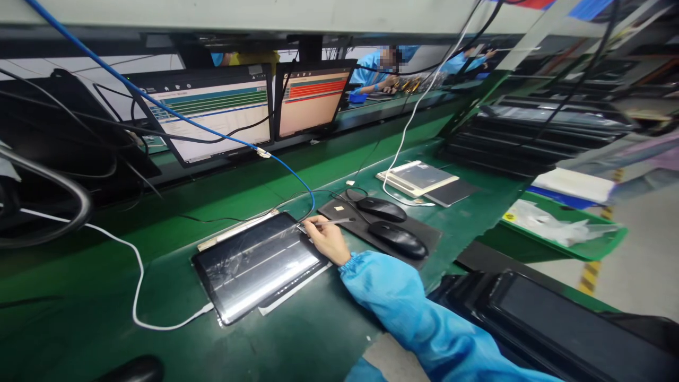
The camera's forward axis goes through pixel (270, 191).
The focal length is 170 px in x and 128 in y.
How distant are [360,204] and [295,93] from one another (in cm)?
54.4

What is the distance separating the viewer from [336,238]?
30.9cm

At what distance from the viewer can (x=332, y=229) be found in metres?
0.316

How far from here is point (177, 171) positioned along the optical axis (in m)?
0.578

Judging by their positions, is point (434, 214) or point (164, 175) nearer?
point (434, 214)

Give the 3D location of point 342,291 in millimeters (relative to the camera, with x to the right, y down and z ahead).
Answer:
(134, 248, 312)

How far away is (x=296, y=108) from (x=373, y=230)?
60.8 cm

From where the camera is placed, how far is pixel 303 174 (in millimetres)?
609

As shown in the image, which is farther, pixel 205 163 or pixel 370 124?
pixel 370 124

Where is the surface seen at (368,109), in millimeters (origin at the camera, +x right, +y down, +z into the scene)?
(1005, -1110, 1709)

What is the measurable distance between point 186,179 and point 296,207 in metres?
0.408

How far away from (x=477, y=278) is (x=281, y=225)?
583 mm

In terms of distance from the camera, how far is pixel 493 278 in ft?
1.412

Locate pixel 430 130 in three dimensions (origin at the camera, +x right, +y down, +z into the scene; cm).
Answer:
(82.7, -42.0, 86.5)

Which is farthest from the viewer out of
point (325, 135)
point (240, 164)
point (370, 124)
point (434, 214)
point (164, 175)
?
point (370, 124)

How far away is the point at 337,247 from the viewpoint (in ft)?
0.988

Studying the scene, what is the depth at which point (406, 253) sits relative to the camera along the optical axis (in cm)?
34.4

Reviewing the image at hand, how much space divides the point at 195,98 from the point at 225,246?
0.506 metres

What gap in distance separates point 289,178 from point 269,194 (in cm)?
11.1

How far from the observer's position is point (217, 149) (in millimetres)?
596

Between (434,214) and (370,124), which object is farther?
(370,124)

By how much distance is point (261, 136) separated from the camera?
2.078ft

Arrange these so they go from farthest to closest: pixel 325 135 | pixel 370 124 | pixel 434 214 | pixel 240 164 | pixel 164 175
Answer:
pixel 370 124 > pixel 325 135 > pixel 240 164 > pixel 164 175 > pixel 434 214
